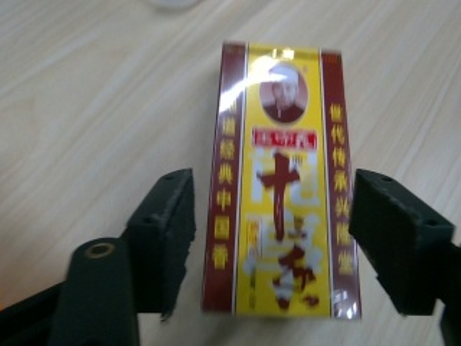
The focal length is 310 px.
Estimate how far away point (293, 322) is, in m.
0.134
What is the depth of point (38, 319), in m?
0.062
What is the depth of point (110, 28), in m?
0.176
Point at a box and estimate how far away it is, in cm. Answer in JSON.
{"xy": [281, 268], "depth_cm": 11.8}
